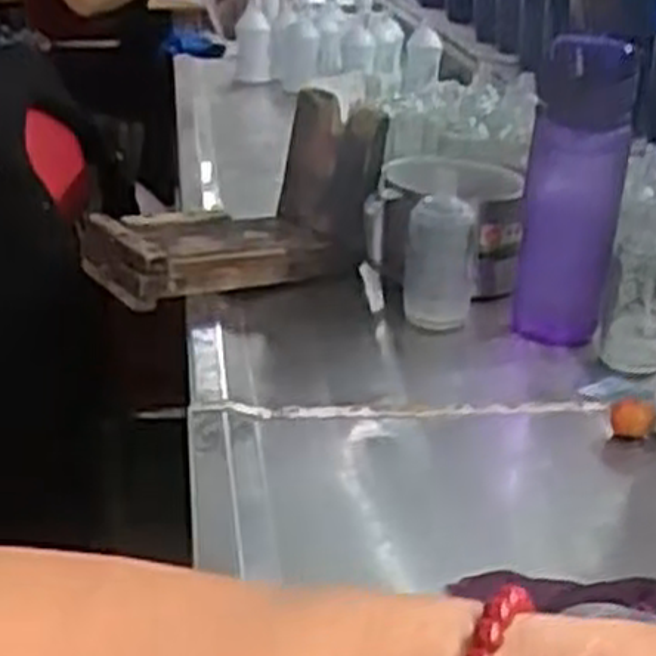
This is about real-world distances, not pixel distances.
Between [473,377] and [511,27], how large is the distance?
1193 millimetres

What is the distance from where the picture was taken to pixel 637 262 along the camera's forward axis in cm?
83.1

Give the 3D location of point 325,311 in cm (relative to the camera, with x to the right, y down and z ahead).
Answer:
(-0.1, -1.4, 93.3)

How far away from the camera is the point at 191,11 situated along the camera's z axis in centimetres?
246.2

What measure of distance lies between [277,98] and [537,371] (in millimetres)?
1059

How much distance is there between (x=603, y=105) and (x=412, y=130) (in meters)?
0.419

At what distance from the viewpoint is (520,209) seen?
0.922m

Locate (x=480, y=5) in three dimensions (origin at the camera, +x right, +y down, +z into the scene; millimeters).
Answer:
(305, -636, 2245)

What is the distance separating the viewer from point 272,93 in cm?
181.3

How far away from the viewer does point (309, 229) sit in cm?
102.4

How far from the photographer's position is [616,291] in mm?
851

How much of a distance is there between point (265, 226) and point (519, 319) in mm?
258

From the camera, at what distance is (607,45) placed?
2.580ft

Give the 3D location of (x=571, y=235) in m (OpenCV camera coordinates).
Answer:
(0.192, -0.073, 0.879)

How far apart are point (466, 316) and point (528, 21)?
110.5 centimetres

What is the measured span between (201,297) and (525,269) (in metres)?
0.268

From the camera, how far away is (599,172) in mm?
847

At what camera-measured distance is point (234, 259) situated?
3.126ft
